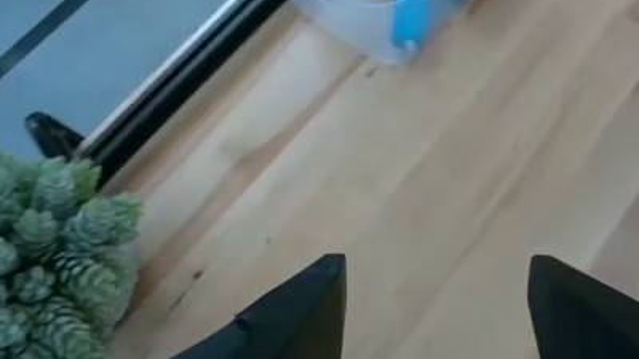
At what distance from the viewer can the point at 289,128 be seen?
0.403 m

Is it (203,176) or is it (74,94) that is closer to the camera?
(203,176)

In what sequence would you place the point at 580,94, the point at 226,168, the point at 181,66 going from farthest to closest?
the point at 181,66 > the point at 226,168 > the point at 580,94

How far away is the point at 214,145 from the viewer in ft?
1.355

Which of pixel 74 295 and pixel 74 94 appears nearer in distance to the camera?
pixel 74 295

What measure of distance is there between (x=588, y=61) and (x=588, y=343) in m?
0.349

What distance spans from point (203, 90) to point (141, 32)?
1498 mm

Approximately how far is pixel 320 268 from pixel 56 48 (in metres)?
1.998

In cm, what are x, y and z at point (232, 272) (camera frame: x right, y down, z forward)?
(-5.9, 6.4, 37.0)

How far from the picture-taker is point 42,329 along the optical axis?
0.273 metres

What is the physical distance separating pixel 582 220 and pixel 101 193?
352 mm

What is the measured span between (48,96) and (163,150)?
155.5cm

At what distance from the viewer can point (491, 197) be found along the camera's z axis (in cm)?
34.3

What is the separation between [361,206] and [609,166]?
17.4cm

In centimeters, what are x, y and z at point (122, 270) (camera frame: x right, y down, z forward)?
(-11.0, 5.2, 31.1)

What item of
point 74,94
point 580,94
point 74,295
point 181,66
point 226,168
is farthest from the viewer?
point 74,94

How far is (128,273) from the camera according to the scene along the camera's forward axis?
326 mm

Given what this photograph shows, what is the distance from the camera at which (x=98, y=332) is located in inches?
11.96

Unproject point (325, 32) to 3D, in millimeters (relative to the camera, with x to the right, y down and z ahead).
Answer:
(6, -120, 430)

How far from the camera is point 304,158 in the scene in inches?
15.36

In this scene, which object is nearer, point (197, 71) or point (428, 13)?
point (428, 13)

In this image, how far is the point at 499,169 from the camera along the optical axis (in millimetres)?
350

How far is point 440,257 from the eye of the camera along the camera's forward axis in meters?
0.337
